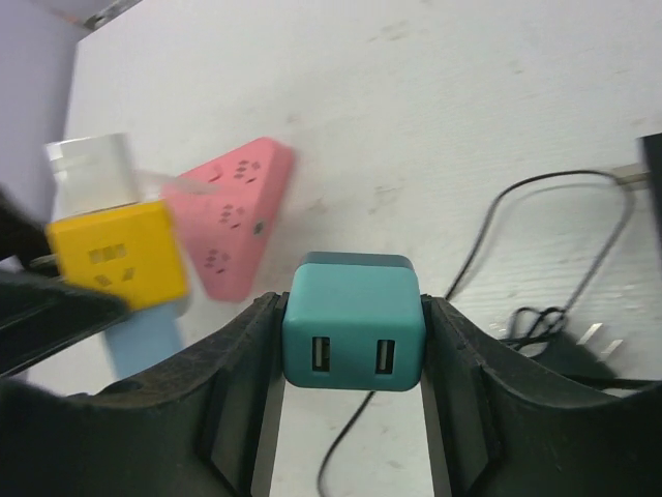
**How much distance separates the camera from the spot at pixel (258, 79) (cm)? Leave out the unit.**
46.8

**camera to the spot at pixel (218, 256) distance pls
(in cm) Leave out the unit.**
40.4

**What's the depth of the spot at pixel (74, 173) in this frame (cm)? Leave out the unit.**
26.8

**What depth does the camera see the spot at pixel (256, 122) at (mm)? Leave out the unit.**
458

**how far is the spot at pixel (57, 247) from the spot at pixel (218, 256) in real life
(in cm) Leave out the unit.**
16.1

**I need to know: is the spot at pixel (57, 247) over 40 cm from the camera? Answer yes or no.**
No.

